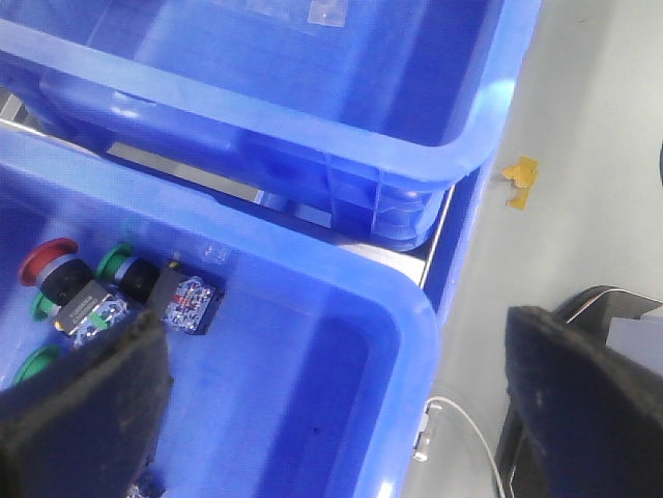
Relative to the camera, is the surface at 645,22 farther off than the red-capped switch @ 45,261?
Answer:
Yes
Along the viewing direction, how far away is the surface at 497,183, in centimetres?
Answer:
121
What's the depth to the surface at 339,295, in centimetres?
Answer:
22
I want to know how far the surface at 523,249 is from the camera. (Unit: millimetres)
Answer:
1153
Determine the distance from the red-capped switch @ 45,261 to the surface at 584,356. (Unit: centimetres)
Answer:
31
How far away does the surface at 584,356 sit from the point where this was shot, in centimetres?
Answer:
8
